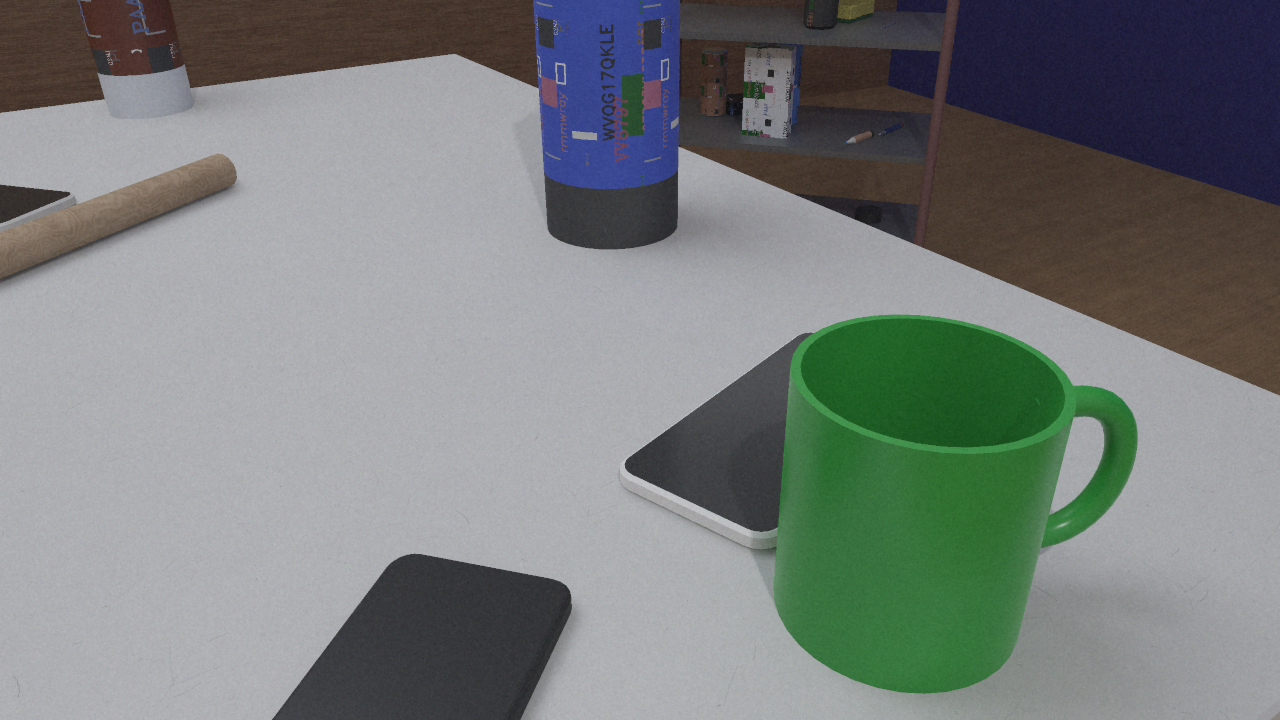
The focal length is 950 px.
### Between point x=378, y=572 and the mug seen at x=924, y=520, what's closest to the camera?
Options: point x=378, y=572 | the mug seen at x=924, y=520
the mug seen at x=924, y=520

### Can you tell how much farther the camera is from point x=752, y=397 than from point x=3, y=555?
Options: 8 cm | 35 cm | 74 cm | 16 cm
8 cm

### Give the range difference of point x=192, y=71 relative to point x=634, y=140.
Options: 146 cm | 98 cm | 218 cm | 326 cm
218 cm

